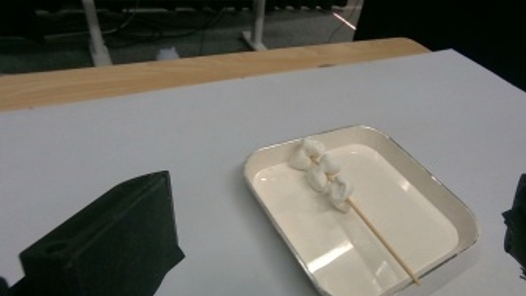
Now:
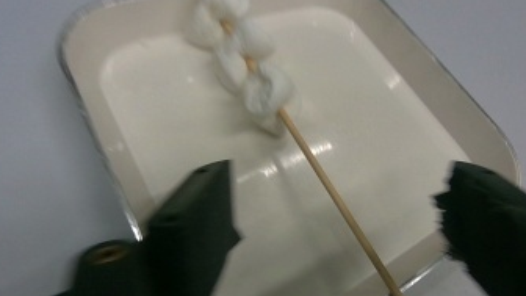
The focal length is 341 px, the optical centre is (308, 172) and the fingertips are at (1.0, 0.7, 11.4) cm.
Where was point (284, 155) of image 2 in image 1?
[349, 222]
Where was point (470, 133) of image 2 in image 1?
[450, 208]
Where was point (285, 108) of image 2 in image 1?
[350, 197]
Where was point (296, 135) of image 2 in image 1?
[357, 210]
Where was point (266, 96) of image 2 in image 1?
[342, 191]
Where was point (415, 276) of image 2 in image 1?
[427, 274]
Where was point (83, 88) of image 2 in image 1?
[256, 189]
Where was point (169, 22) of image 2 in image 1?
[282, 157]
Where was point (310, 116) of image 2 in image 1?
[361, 201]
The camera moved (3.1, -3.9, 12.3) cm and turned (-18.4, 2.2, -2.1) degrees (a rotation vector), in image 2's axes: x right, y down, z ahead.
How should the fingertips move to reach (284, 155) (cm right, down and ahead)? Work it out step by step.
Match in image 1: (349, 222)
Lens distortion: small
Corrected for the turn = (349, 222) rotated by (18.4, -2.2, 2.1) degrees = (336, 113)
Disparity in x = 336 - 284 = 52 px
Pixels from centre = 336 - 308 = 28 px
Depth = (focal length * move right - pixels from centre * move ahead) / disparity = (341 * 3.1 - 28 * 12.3) / 52 = (1057.1 - 344.4) / 52 = 712.7 / 52 = 13.7 cm
Right of the camera = (x - centre x) * depth / focal length = (284 - 308) * 13.7 / 341 = -1.0 cm
Down from the camera = (y - centre y) * depth / focal length = (155 - 172) * 13.7 / 341 = -0.7 cm
Offset = (right, down, depth) - fingertips = (-1.0, -0.7, 13.7) - (1.0, 0.7, 11.4) = (-2.0, -1.4, 2.3) cm
Between the fingers? no
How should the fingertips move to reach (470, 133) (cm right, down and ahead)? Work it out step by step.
Match in image 1: (450, 208)
Lens distortion: small
Corrected for the turn = (450, 208) rotated by (18.4, -2.2, 2.1) degrees = (437, 103)
Disparity in x = 437 - 470 = -33 px
Pixels from centre = 437 - 308 = 129 px
Depth = (focal length * move right - pixels from centre * move ahead) / disparity = (341 * 3.1 - 129 * 12.3) / (-33) = (1057.1 - 1586.7) / (-33) = -529.6 / (-33) = 16.0 cm
Right of the camera = (x - centre x) * depth / focal length = (470 - 308) * 16.0 / 341 = 7.6 cm
Down from the camera = (y - centre y) * depth / focal length = (133 - 172) * 16.0 / 341 = -1.8 cm
Offset = (right, down, depth) - fingertips = (7.6, -1.8, 16.0) - (1.0, 0.7, 11.4) = (6.6, -2.5, 4.6) cm
Between the fingers? no
